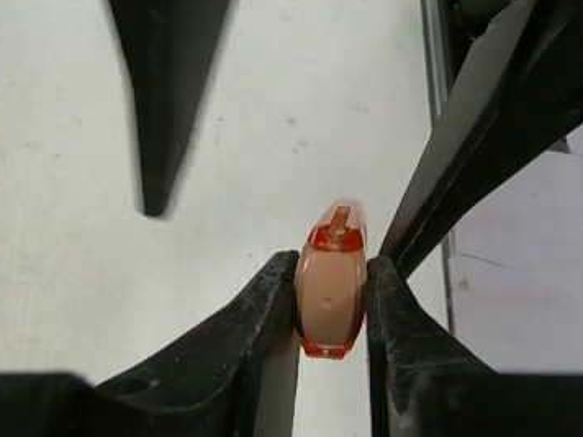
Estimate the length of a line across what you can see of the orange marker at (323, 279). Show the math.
Physical span ≈ 1.3 cm
Edge pixels: (297, 279), (366, 279)
Span in the image = 366 - 297 = 69 px
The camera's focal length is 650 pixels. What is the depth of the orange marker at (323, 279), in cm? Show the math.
Distance from the camera = focal length * physical span / span in the image = 650 * 1.3 / 69 = 12.2 cm
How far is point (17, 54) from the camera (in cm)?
37.4
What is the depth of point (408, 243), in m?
0.148
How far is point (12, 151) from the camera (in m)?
0.357
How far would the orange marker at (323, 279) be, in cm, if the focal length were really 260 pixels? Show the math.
Distance from the camera = focal length * physical span / span in the image = 260 * 1.3 / 69 = 4.9 cm
